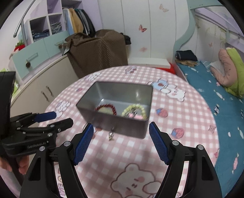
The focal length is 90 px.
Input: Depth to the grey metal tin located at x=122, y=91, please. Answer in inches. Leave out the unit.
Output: 9.2
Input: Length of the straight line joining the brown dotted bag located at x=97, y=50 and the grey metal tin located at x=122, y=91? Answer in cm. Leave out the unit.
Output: 68.5
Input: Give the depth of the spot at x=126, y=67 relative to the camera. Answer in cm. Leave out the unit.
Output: 42.5
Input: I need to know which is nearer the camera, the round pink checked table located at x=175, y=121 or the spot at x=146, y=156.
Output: spot at x=146, y=156
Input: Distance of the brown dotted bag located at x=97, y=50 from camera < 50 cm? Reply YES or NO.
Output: NO.
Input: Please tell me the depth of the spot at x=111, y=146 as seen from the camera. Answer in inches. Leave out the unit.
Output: 6.9
